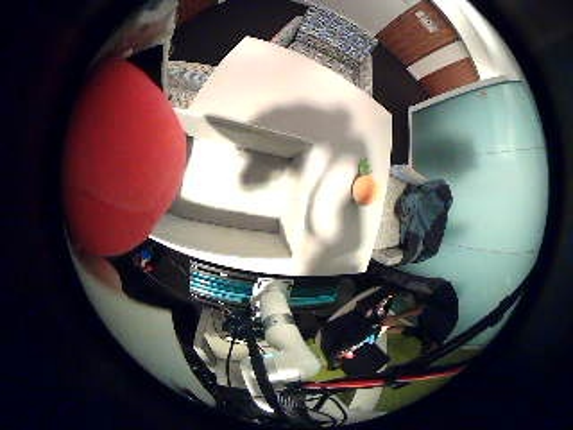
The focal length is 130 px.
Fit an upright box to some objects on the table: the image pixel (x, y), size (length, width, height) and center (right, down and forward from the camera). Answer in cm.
orange fruit: [364, 189]; [17.0, 7.2, 7.1]; [26.7, -10.9, 40.0] cm

